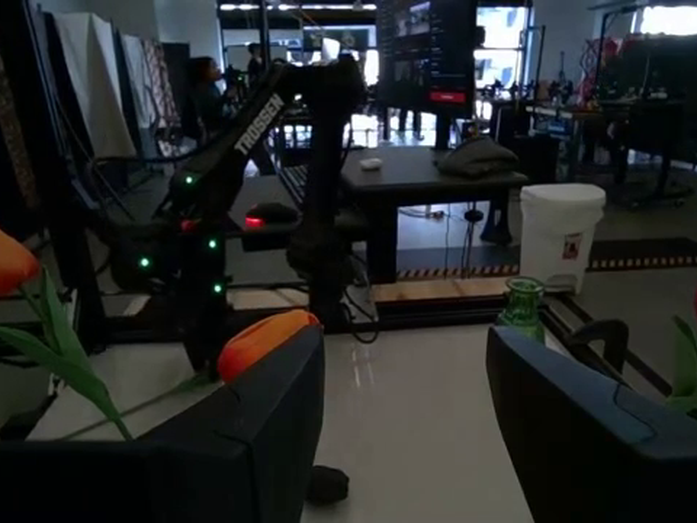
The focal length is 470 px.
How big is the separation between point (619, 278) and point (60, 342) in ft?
10.471

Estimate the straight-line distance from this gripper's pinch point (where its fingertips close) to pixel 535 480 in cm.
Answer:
3.8

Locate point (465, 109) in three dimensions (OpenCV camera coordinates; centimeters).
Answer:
(26.9, -34.8, 107.3)

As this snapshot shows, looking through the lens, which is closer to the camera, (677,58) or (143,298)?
(143,298)

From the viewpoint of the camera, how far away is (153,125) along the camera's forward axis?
485.1cm

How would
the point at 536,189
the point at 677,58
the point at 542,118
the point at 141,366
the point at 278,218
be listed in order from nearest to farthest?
the point at 141,366 → the point at 278,218 → the point at 536,189 → the point at 677,58 → the point at 542,118

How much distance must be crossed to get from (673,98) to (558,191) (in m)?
2.406

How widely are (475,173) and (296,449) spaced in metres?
1.151

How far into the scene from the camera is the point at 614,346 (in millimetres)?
695

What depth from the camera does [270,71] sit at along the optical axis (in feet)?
1.968

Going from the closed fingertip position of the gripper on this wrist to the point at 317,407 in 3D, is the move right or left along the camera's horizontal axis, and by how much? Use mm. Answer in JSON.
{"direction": "left", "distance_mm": 21}

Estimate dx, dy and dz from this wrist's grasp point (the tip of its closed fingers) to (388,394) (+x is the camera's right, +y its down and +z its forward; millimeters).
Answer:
(38, 154, 505)

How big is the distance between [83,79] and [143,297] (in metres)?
3.694

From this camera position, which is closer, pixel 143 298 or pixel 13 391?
pixel 13 391

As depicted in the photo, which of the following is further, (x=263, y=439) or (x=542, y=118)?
(x=542, y=118)

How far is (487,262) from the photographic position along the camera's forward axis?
10.177ft

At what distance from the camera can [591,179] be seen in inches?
177.13

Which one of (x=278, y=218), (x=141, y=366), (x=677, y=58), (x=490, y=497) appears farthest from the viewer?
(x=677, y=58)

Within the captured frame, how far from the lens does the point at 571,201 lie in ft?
7.930

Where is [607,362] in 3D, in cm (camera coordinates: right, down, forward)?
(36.6, 14.3, 65.0)

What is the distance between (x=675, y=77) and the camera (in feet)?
13.135

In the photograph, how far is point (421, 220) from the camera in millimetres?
3946

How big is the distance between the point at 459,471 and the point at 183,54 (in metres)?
5.079

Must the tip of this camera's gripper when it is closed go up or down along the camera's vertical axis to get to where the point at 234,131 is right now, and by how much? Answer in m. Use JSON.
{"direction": "up", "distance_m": 0.177}

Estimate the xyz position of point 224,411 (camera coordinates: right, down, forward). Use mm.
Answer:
(-17, 21, 66)

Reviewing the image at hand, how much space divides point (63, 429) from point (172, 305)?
0.189m

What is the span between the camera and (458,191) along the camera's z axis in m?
1.146
